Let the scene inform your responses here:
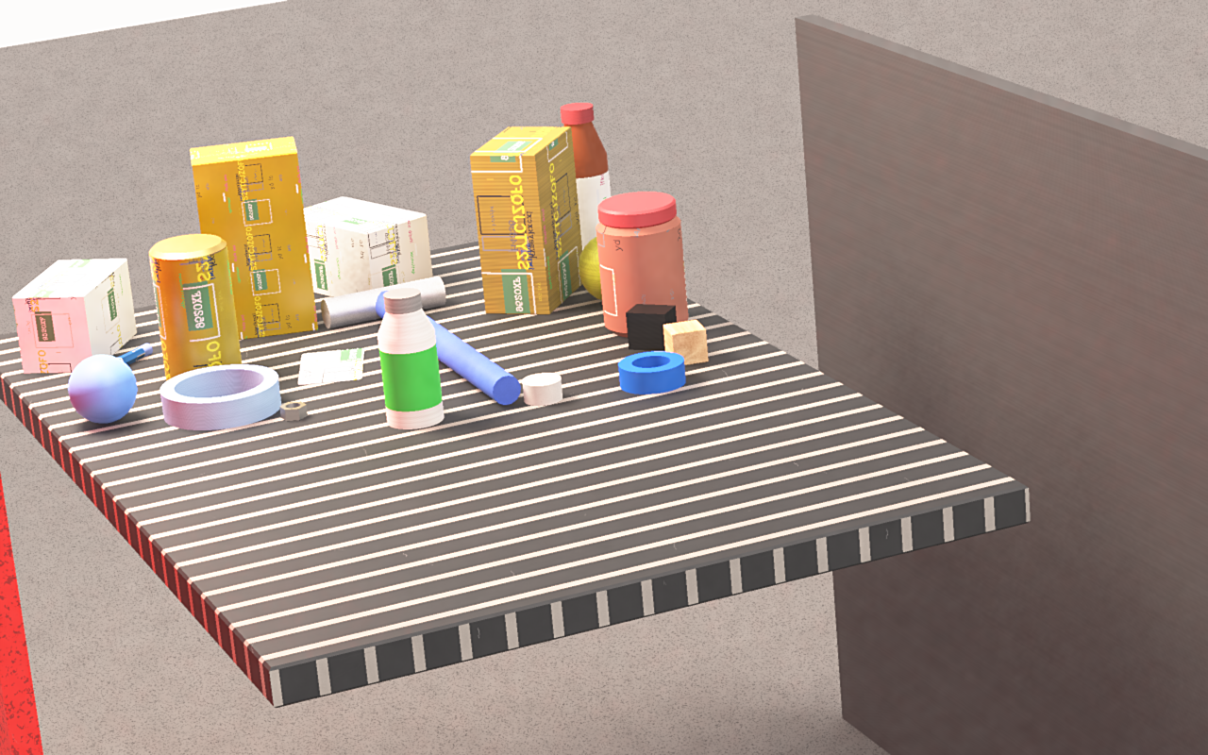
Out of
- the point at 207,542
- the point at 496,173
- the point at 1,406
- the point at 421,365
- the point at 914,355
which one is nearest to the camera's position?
the point at 207,542

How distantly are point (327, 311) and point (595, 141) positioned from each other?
29.7 centimetres

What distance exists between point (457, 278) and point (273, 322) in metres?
0.208

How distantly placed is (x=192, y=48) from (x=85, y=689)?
3.559 meters

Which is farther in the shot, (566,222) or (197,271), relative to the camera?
(566,222)

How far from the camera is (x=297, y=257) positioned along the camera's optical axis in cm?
286.4

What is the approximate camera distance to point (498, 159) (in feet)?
9.311

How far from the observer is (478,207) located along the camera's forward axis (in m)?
2.859

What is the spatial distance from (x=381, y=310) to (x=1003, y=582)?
64.8 centimetres

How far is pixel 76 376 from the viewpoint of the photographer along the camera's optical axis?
266.3 centimetres

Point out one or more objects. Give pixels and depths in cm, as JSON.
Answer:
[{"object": "box", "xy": [528, 219], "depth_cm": 284.8}]

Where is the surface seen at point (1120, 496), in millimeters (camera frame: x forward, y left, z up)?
(2802, -448, -104)

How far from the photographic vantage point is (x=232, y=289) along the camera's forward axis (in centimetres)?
286.4

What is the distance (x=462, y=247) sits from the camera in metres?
3.107

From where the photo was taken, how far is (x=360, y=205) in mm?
3013

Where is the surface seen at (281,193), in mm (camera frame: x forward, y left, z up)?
(2845, 284, 162)

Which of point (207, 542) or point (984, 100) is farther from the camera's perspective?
point (984, 100)

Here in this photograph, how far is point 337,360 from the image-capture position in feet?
9.163
